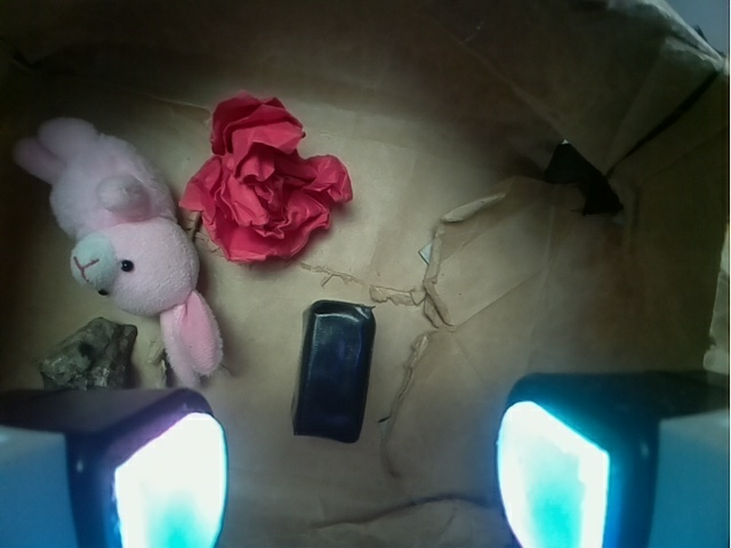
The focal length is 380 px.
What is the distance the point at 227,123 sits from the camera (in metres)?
0.127

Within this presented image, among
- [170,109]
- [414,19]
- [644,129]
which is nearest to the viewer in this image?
[644,129]

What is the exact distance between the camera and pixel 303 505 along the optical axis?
163mm

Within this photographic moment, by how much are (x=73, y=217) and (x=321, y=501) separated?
5.96 inches

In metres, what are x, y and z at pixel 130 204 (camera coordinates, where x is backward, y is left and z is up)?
(-0.122, 0.072, 0.025)

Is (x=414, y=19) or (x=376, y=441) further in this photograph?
(x=376, y=441)

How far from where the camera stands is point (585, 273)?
16.2 cm

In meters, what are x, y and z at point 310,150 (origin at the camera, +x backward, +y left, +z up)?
(-0.168, 0.017, 0.058)

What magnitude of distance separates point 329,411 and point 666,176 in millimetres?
119

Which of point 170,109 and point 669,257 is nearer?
point 669,257

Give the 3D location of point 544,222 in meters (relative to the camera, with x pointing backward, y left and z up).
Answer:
(-0.171, -0.091, 0.026)

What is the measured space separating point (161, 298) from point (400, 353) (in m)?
0.101

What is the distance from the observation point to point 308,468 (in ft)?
0.540

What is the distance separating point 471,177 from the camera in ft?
0.565

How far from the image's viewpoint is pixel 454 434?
169 millimetres

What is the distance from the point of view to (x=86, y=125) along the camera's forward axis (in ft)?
0.425

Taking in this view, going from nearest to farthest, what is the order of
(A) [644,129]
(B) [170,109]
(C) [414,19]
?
(A) [644,129] < (C) [414,19] < (B) [170,109]

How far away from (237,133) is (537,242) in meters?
0.137

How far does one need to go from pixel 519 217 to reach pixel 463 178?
0.031 metres

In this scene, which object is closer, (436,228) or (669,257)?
(669,257)

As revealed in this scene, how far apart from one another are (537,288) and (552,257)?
16 millimetres

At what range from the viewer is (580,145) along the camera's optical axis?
11.6 centimetres

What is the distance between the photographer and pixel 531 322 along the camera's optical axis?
171mm
